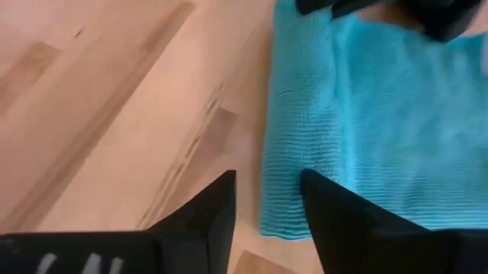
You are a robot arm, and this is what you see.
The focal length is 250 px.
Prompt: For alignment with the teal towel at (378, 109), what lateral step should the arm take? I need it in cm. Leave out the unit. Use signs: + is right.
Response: 6.7

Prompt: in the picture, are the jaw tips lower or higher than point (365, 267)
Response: higher

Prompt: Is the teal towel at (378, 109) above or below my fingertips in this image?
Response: above

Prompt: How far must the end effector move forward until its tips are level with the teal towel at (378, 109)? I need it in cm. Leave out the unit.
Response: 4.6

